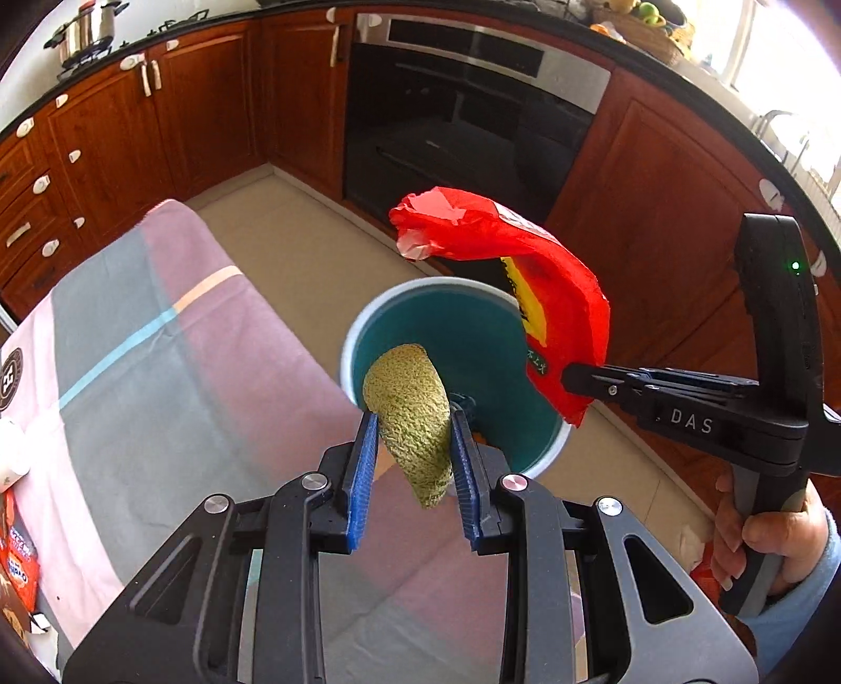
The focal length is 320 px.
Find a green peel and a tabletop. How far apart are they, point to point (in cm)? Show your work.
Green peel: at (413, 400), depth ≈ 11.9 cm
Tabletop: at (158, 369), depth ≈ 19.3 cm
Offset in the image plane ≈ 19.6 cm
Depth offset = 19.3 - 11.9 = 7.4 cm
Total distance = √(offset in the image plane² + depth offset²) = √(19.6² + 7.4²) = 21.0 cm
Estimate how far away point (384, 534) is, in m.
0.163
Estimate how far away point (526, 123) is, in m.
0.445
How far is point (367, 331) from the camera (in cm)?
32.0
